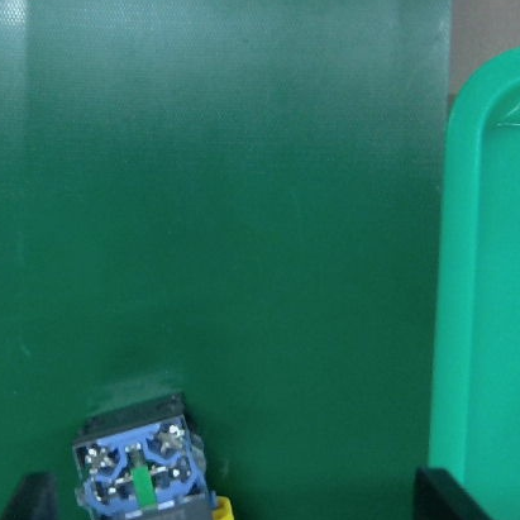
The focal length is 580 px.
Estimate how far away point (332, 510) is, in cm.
18.4
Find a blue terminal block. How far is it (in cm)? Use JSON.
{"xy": [148, 499], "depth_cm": 16.4}
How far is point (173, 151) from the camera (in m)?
0.179
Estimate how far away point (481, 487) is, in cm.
25.2
